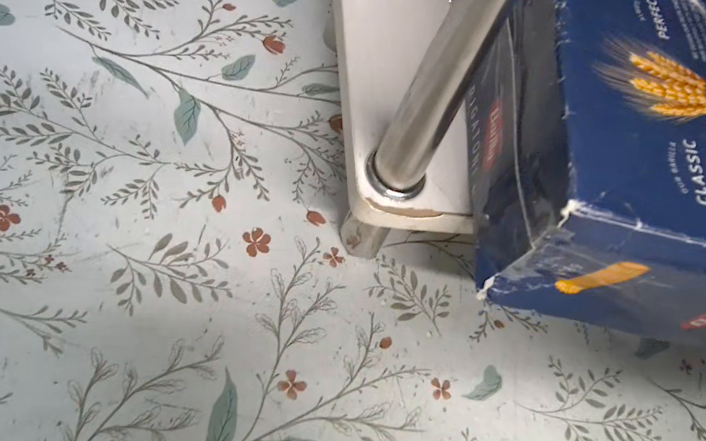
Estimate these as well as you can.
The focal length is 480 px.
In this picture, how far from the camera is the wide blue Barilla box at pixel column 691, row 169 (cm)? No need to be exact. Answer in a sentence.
Along the camera's viewing axis, the wide blue Barilla box at pixel column 691, row 169 is 19 cm out.
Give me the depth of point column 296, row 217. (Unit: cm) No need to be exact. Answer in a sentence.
In this image, the depth of point column 296, row 217 is roughly 29 cm.
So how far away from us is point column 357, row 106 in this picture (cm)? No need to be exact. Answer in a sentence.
Measured from the camera, point column 357, row 106 is 25 cm away.
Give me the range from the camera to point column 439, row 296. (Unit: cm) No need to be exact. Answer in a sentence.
The image puts point column 439, row 296 at a depth of 29 cm.
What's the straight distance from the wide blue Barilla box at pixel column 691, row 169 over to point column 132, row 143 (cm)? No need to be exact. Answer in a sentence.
The straight-line distance between the wide blue Barilla box at pixel column 691, row 169 and point column 132, row 143 is 27 cm.
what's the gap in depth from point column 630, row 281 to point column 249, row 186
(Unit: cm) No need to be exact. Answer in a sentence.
Relative to the camera, point column 249, row 186 is deeper than point column 630, row 281 by 10 cm.
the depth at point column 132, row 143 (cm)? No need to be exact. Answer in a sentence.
The camera depth at point column 132, row 143 is 28 cm.
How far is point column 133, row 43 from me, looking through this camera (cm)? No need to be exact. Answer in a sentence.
The camera depth at point column 133, row 43 is 32 cm.
